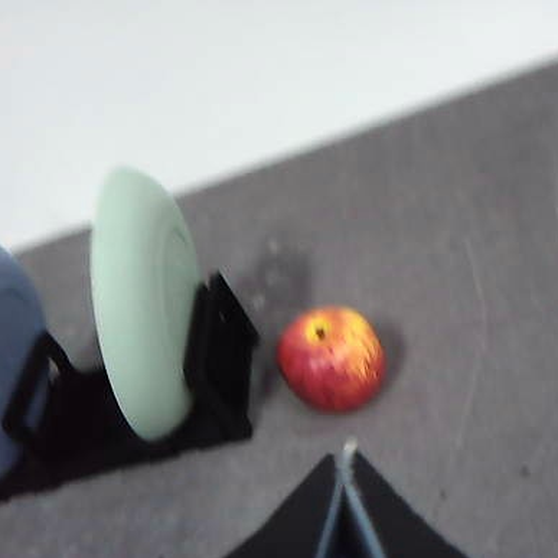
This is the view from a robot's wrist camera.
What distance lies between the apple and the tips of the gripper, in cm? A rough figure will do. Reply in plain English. Something like 31 cm.
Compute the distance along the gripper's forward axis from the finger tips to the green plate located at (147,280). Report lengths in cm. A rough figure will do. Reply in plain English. The green plate located at (147,280): 27 cm.
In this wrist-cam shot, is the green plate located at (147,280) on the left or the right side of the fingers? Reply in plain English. Left for the green plate located at (147,280).
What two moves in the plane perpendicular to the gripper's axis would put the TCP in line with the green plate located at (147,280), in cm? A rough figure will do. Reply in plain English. It's 12 cm to the left and 4 cm down.
